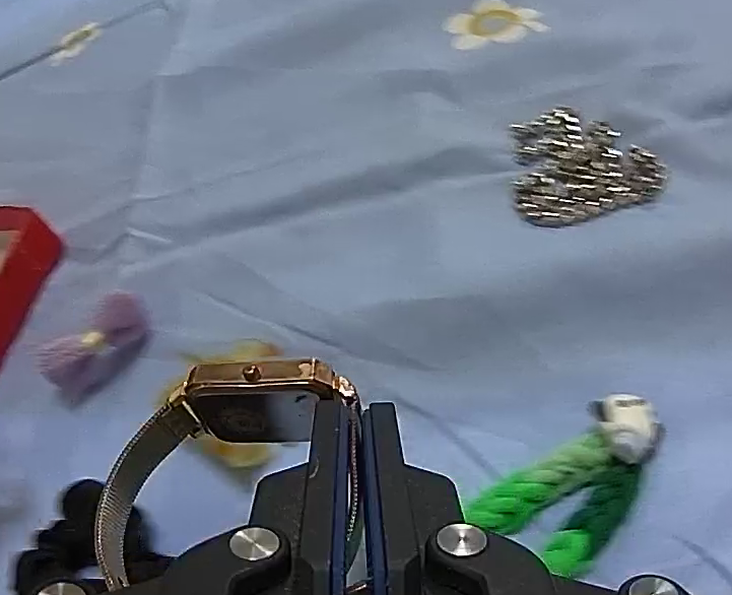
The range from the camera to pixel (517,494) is 154 mm.
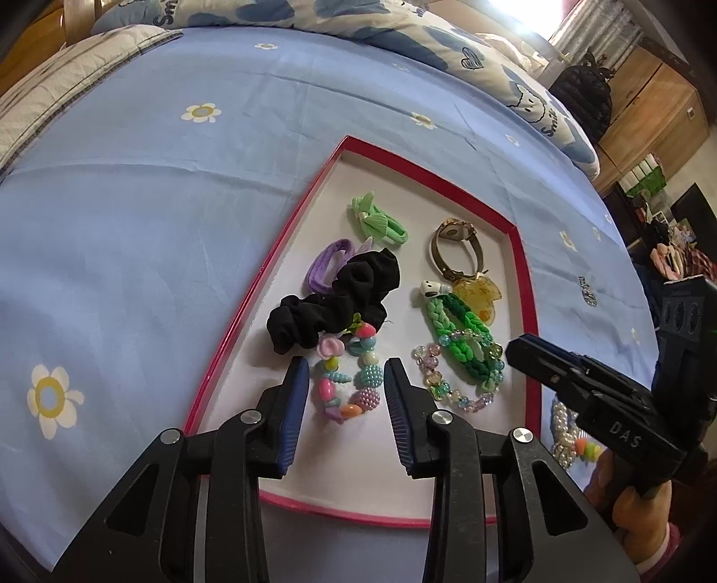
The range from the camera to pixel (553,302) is 269 mm.
